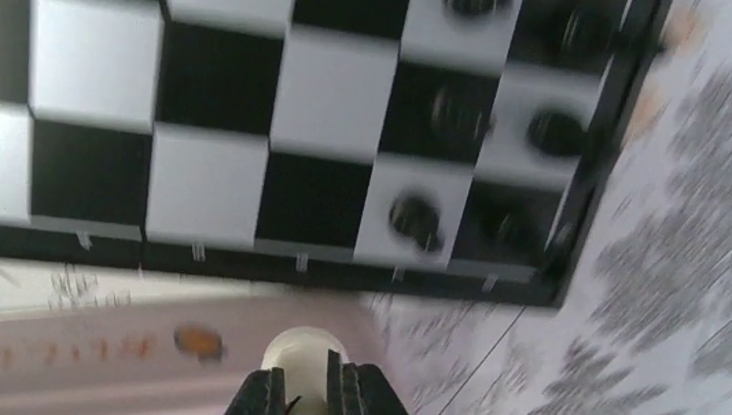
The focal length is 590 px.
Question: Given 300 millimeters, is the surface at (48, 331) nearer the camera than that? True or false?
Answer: True

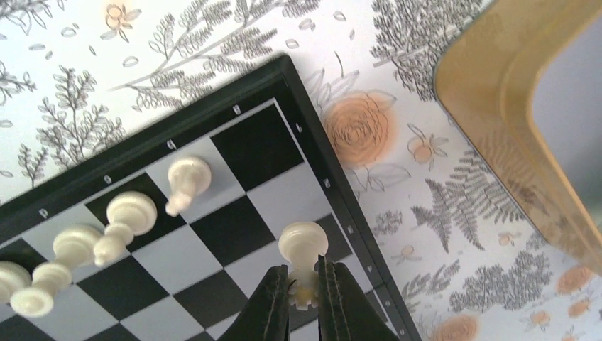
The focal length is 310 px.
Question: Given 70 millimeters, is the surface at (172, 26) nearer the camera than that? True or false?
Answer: False

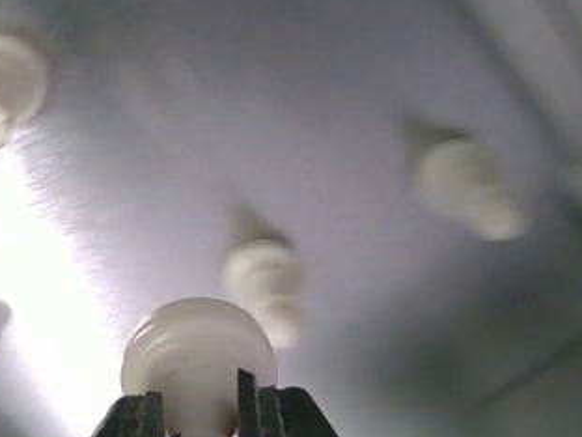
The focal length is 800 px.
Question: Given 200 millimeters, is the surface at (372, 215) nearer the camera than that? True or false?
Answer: True

